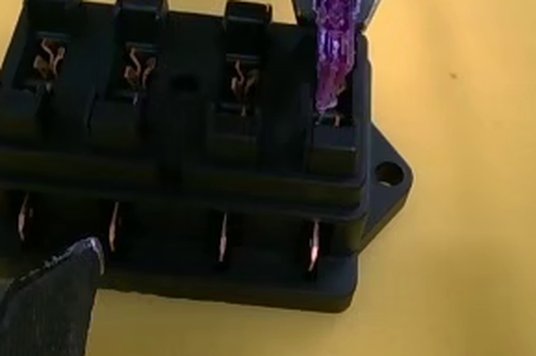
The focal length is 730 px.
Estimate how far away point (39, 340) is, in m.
0.079
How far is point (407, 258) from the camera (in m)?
0.141
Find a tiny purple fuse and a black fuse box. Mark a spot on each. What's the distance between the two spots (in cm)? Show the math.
Tiny purple fuse: pixel (334, 8), depth: about 10.4 cm
Black fuse box: pixel (149, 128), depth: about 11.8 cm
Difference across the image: about 3.3 cm
Depth difference = 11.8 - 10.4 = 1.4 cm
Total distance = sqrt(difference across the image^2 + depth difference^2) = sqrt(3.3^2 + 1.4^2) = 3.6 cm
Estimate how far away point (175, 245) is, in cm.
12.9
